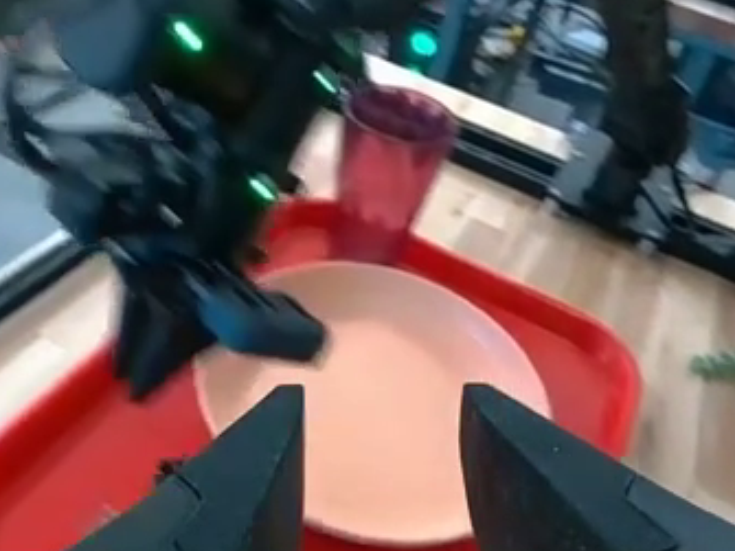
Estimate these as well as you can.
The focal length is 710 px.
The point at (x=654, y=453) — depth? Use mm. 555 mm
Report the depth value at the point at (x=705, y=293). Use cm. 74.0 cm
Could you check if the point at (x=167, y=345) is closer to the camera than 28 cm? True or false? false
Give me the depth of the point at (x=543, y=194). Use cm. 80.5 cm
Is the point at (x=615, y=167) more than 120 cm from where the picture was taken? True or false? false
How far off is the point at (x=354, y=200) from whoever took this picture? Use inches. 22.2 in
